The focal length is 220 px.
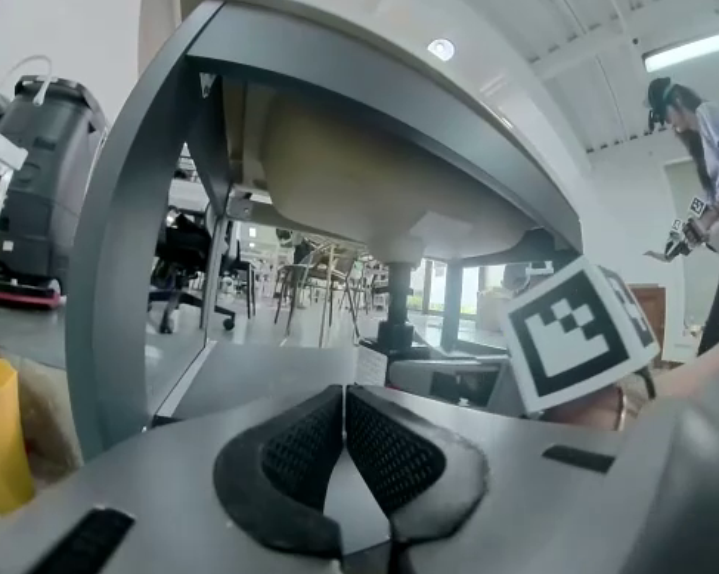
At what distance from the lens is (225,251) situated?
961 millimetres

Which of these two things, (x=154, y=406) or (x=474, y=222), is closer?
(x=154, y=406)

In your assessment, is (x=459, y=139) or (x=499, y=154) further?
(x=499, y=154)

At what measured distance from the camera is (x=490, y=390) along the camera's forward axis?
0.130 metres

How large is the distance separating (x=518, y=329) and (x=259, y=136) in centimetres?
35.0

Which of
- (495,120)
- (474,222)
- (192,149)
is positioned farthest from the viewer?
(474,222)

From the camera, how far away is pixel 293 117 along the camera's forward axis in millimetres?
181

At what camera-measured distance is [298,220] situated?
0.341 metres

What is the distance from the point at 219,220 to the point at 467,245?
46.6 cm

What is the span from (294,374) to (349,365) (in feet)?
0.369

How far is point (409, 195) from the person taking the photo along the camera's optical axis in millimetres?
249

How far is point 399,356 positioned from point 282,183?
25.2 centimetres

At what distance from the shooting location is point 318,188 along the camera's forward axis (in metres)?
0.247

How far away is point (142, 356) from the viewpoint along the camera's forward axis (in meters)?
0.109

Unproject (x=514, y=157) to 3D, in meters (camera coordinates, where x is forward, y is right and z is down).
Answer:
(0.220, 0.192, -0.155)

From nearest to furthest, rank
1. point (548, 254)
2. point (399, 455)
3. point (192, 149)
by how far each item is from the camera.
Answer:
1. point (399, 455)
2. point (192, 149)
3. point (548, 254)

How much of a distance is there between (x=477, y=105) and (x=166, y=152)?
28.3cm

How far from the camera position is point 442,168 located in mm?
220

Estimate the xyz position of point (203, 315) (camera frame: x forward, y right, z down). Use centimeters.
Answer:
(35.9, -29.1, 5.5)

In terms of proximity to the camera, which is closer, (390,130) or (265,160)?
(390,130)

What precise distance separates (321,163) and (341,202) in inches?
2.68

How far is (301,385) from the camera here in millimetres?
280

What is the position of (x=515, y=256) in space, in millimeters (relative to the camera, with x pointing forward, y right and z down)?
(471, 370, -70)
